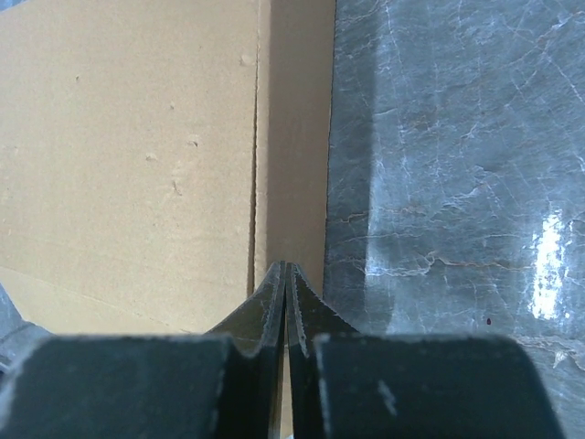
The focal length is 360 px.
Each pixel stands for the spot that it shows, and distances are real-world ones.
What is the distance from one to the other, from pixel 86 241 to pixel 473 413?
0.22m

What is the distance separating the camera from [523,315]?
0.511ft

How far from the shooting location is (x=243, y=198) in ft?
0.48

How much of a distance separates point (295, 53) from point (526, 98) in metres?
0.10

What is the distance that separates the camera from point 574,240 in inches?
5.68

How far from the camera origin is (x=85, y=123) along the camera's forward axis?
202 mm

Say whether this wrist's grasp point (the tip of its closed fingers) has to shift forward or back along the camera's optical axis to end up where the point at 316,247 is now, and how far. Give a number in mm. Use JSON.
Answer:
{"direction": "forward", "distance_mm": 44}

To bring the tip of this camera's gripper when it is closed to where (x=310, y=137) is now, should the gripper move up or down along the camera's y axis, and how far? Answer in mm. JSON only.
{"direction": "up", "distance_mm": 60}

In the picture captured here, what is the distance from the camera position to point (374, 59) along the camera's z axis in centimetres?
17.9

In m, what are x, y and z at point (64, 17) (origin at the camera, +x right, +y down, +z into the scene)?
(-0.133, -0.119, 0.208)

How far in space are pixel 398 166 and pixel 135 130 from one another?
133mm

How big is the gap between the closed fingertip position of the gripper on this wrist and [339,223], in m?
0.06

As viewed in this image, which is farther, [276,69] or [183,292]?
[183,292]

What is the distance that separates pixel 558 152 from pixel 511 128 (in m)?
0.02

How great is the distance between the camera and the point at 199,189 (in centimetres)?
15.9

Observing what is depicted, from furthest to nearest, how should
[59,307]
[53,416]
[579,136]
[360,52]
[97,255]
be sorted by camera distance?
1. [59,307]
2. [97,255]
3. [360,52]
4. [579,136]
5. [53,416]

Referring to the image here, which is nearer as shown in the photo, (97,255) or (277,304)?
(277,304)

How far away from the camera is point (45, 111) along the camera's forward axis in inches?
8.80

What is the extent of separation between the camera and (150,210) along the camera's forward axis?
0.18 m

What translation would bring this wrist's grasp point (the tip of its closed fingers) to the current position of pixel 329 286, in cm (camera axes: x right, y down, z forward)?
(2.4, 1.7, 5.4)

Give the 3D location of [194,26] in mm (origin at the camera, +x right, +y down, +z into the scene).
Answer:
(-42, -85, 156)

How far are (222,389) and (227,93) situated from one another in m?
0.14

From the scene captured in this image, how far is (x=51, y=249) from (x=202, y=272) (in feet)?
0.45

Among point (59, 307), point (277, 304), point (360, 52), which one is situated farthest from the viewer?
point (59, 307)

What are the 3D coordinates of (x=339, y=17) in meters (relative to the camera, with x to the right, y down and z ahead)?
(0.026, -0.106, 0.186)

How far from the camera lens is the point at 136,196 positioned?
18.2 cm

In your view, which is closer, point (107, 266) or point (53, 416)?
point (53, 416)
